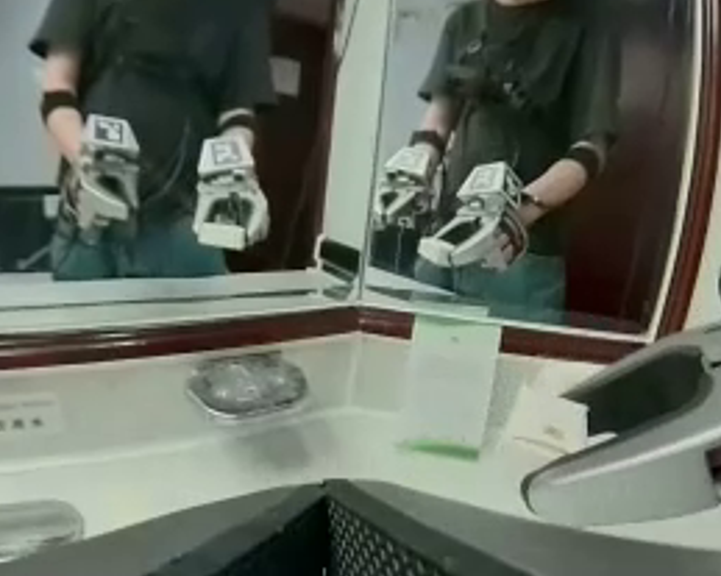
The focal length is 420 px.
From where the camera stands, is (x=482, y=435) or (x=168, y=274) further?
(x=168, y=274)

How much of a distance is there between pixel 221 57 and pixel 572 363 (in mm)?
877

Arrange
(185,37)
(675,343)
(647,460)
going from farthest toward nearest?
(185,37) → (675,343) → (647,460)

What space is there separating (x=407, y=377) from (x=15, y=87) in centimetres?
238.5

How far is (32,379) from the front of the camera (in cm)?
29.4

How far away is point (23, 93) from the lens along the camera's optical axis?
63.67 inches

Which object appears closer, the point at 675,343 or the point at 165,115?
the point at 675,343

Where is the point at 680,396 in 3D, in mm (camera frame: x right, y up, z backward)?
(174, -59, -199)

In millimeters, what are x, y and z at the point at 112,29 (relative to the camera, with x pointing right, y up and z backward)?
(-500, 535, -687)

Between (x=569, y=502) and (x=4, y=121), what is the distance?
100.49 inches

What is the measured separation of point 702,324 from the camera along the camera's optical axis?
432 millimetres

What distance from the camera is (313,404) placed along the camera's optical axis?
1.555ft

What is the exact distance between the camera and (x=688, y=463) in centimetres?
13.3

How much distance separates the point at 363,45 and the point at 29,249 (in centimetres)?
211.1

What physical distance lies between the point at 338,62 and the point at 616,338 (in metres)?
0.871

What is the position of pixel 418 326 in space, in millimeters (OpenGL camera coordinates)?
(62, -42, -446)

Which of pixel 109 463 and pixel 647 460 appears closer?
pixel 647 460

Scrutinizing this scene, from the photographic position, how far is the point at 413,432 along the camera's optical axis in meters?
0.441

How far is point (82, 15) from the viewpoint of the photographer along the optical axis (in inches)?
25.75

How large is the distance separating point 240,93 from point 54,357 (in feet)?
2.406

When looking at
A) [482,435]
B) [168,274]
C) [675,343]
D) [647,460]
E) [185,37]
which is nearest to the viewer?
[647,460]

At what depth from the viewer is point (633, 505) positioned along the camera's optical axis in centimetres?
14.8

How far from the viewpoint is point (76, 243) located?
80.9cm
